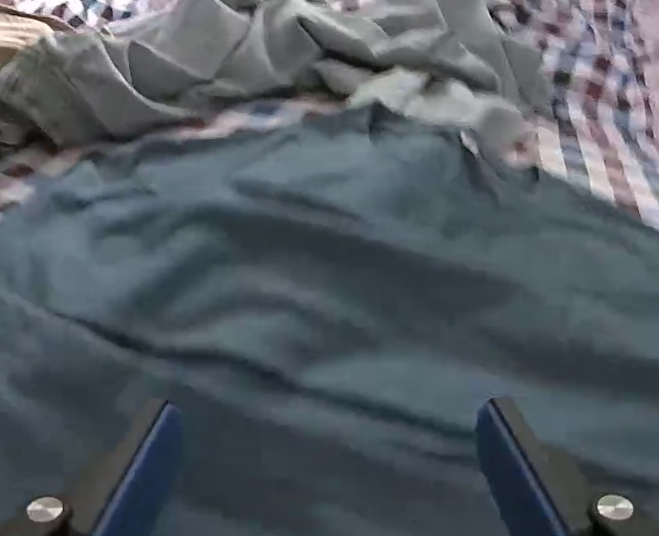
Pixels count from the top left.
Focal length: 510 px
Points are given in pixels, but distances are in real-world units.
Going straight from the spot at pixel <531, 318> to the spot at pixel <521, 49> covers 0.44 metres.
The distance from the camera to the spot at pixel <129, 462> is 0.08 metres.
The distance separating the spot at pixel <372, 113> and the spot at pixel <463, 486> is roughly 0.30 metres.
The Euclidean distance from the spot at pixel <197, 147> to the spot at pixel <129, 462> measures 0.34 metres.
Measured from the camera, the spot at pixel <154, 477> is 0.09 metres away.
